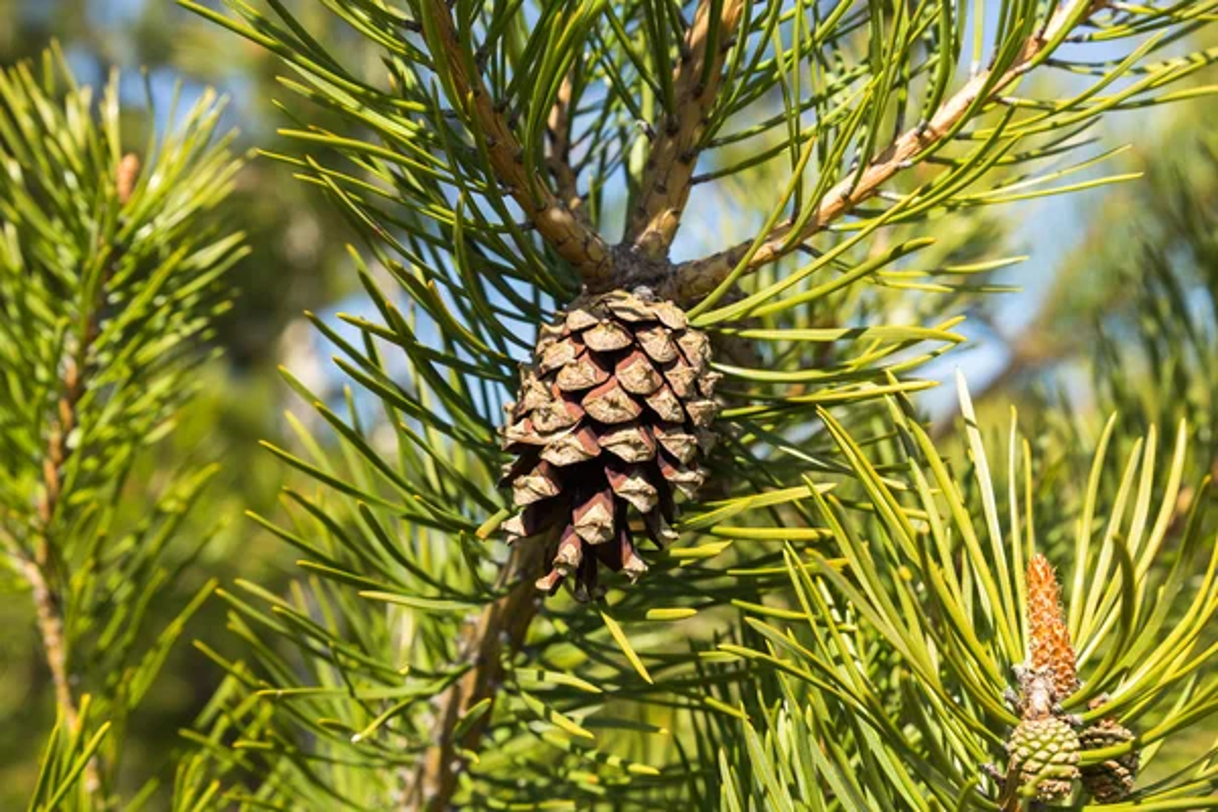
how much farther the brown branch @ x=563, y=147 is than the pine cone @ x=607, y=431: 43 millimeters
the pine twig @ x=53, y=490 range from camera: 357 millimeters
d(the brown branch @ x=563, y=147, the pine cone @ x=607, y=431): 67 millimeters
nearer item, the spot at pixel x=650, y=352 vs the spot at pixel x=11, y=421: The spot at pixel x=650, y=352
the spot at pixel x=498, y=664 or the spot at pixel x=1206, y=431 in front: The spot at pixel x=498, y=664
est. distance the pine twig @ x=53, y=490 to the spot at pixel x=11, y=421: 18 millimeters
